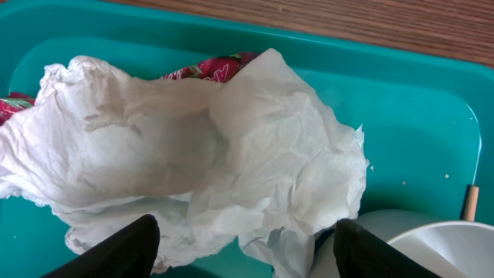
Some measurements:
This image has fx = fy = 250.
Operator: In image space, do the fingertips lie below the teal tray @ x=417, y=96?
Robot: yes
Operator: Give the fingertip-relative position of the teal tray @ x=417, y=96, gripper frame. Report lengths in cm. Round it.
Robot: 10cm right, 3cm up, 7cm forward
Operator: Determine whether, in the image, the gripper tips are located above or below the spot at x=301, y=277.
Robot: above
